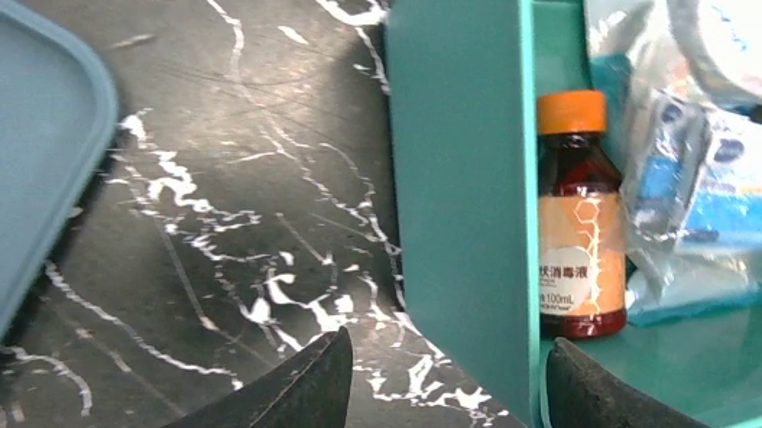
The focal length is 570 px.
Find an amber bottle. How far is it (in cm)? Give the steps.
Location: (583, 272)
Opposite edges: (581, 91), (583, 337)
Span in the image = sqrt((583 - 581)**2 + (337 - 91)**2) = 246 px
Real span ~ 8.9 cm
Distance = focal length * real span / span in the image = 570 * 8.9 / 246 = 20.6 cm
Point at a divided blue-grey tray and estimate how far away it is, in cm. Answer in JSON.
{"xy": [60, 101], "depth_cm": 18.9}
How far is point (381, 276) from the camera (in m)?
0.242
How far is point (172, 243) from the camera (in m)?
0.210
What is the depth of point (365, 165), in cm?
23.2
